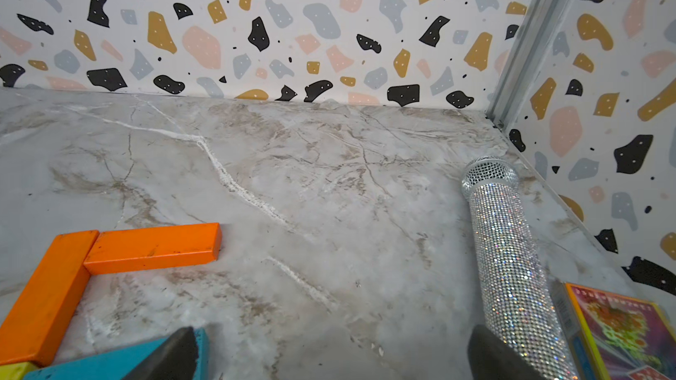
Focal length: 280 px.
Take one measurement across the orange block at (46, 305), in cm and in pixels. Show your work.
Actual span: about 3.6 cm
Edge pixels: (22, 291), (70, 319)
Span in the image = sqrt((70 - 22)^2 + (319 - 291)^2) = 56 px
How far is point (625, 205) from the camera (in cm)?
30.0
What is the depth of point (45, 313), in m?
0.17
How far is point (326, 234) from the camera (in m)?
0.25
